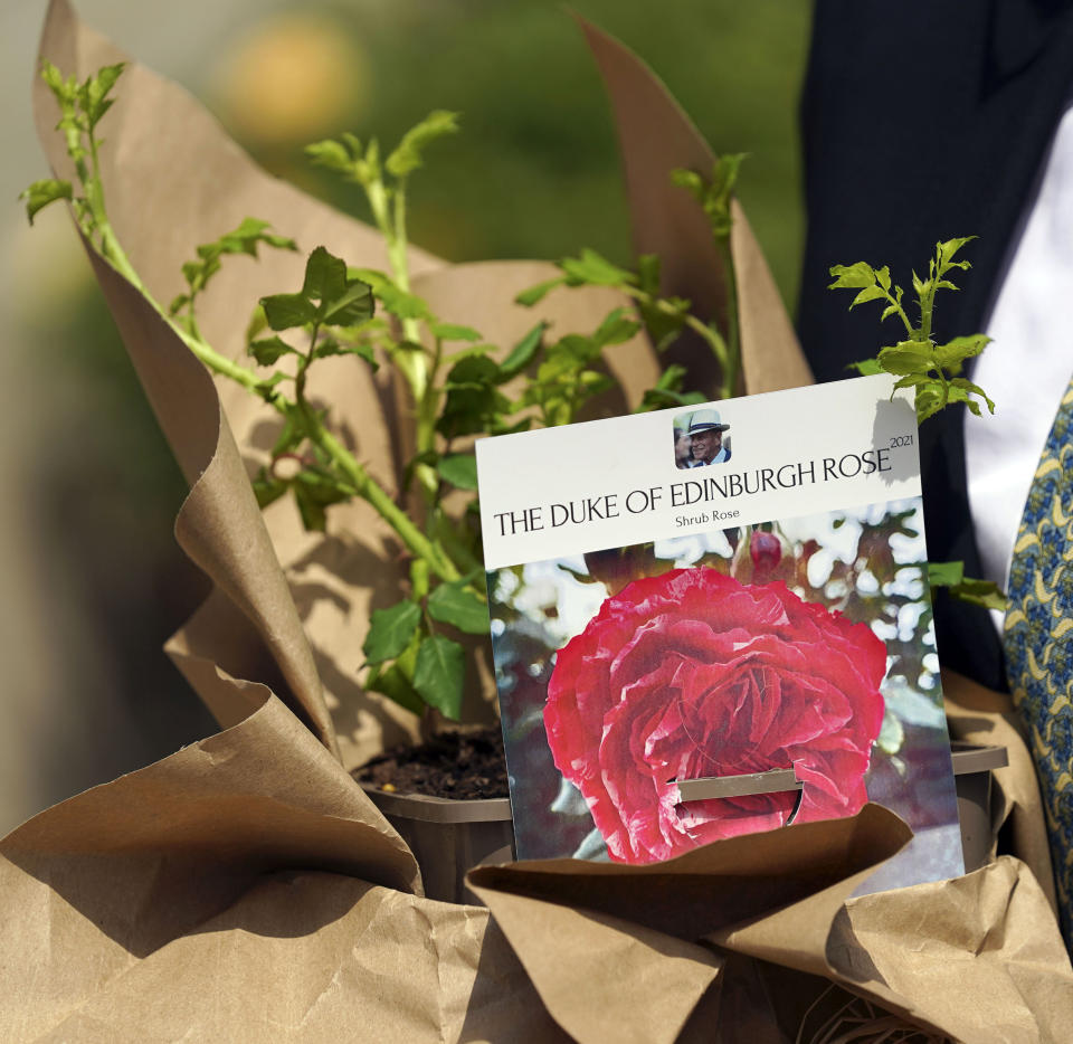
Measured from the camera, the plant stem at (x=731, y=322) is 0.598 m away.
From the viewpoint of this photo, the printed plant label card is 0.489 m away.
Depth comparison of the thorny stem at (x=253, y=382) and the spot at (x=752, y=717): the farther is the thorny stem at (x=253, y=382).
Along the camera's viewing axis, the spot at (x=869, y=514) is 0.496 m out.
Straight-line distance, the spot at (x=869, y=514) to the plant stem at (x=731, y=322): 0.126 m.
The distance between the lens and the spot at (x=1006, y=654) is 0.546 m.
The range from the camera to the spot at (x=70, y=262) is 0.840 m.
